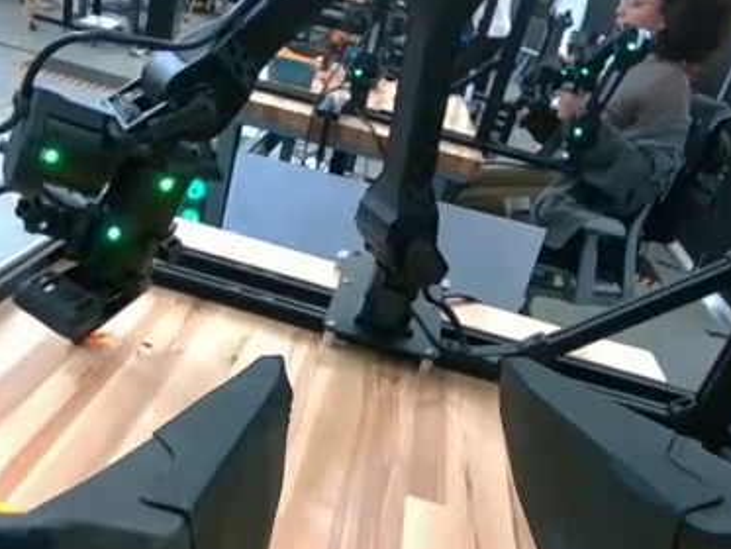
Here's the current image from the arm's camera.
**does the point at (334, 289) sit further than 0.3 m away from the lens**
yes

